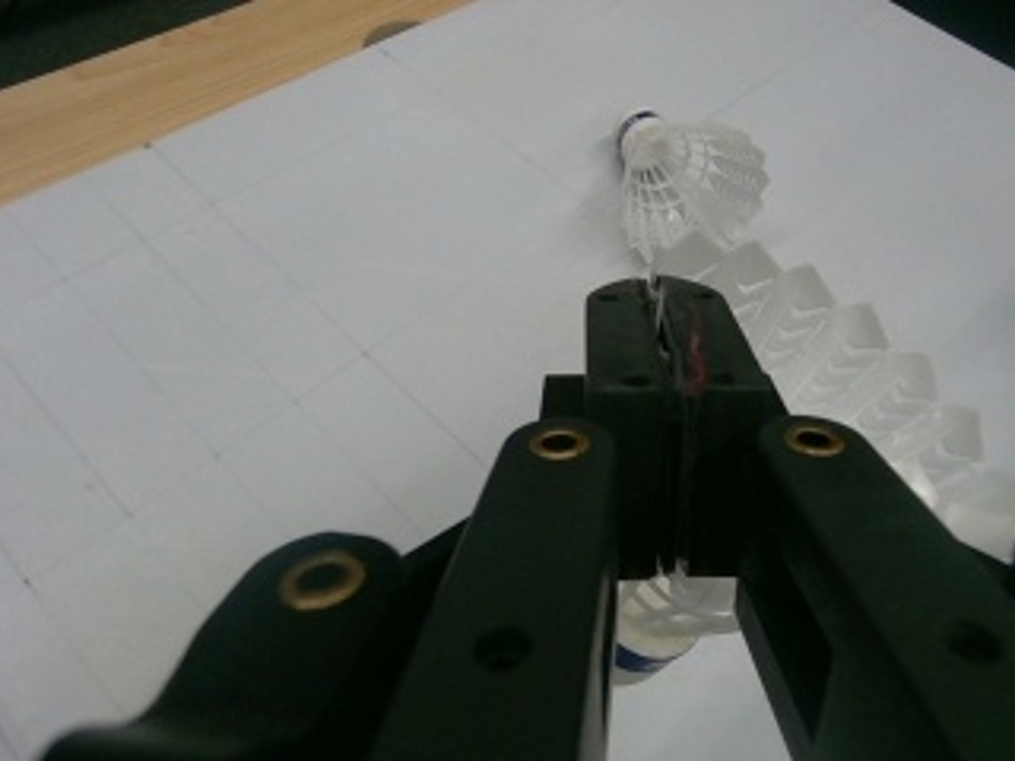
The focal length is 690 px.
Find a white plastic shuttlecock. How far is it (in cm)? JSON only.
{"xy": [693, 175], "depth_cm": 30.6}
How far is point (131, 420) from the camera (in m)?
0.232
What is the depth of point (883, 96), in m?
0.379
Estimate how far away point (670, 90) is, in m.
0.362
